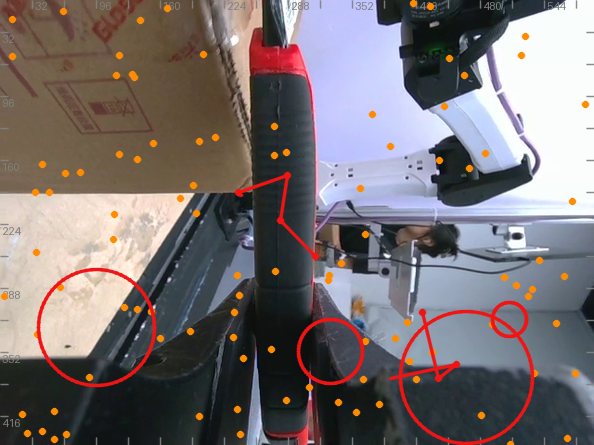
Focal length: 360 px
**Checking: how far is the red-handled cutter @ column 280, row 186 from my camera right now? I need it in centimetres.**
Approximately 9.6 centimeters

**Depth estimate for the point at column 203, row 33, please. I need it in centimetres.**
Approximately 10.6 centimeters

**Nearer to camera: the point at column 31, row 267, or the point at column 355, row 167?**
The point at column 31, row 267

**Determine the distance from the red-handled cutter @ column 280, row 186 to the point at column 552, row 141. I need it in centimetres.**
Approximately 89.7 centimeters

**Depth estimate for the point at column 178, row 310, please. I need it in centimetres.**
Approximately 45.9 centimeters

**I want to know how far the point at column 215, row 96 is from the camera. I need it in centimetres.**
Approximately 12.2 centimeters

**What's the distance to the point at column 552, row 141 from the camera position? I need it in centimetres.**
Approximately 78.2 centimeters

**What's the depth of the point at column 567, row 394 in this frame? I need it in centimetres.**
Approximately 3.1 centimeters

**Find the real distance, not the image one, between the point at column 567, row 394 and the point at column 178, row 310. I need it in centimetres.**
Approximately 47.4 centimeters

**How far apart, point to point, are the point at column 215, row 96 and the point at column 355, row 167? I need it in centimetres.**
Approximately 47.5 centimeters

